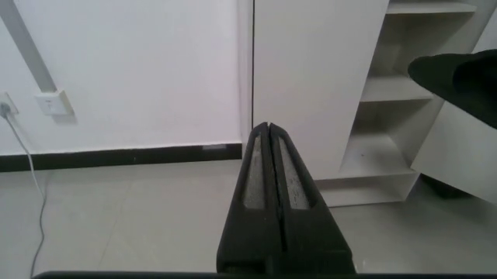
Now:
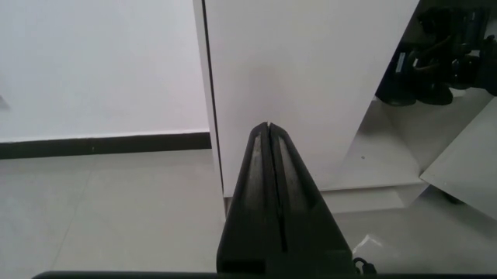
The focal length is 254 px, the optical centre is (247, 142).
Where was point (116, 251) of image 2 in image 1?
[161, 237]
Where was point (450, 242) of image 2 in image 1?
[441, 224]
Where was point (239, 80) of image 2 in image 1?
[275, 80]
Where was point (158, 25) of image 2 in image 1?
[203, 56]
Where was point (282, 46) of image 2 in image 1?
[303, 56]
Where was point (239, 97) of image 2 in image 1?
[274, 92]
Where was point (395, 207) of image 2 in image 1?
[392, 198]
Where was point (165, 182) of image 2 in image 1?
[197, 184]
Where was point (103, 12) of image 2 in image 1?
[166, 47]
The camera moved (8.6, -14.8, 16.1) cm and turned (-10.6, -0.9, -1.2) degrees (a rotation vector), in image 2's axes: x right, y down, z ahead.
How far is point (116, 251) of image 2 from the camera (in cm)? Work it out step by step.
Match in image 1: (161, 237)
Lens distortion: small
Corrected for the turn = (161, 237) rotated by (10.6, 0.9, 1.2) degrees = (168, 184)
Disparity in y = 184 - 251 = -67 px
Pixels from centre = 184 - 142 = 42 px
Depth = (focal length * move down - pixels from centre * move ahead) / disparity = (254 * (-14.8) - 42 * 16.1) / (-67) = (-3759.2 - 676.2) / (-67) = -4435.4 / (-67) = 66.2 cm
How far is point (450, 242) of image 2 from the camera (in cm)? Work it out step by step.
Match in image 1: (441, 224)
Lens distortion: small
Corrected for the turn = (441, 224) rotated by (10.6, 0.9, 1.2) degrees = (438, 179)
Disparity in y = 179 - 242 = -63 px
Pixels from centre = 179 - 142 = 37 px
Depth = (focal length * move down - pixels from centre * move ahead) / disparity = (254 * (-14.8) - 37 * 16.1) / (-63) = (-3759.2 - 595.7) / (-63) = -4354.9 / (-63) = 69.1 cm
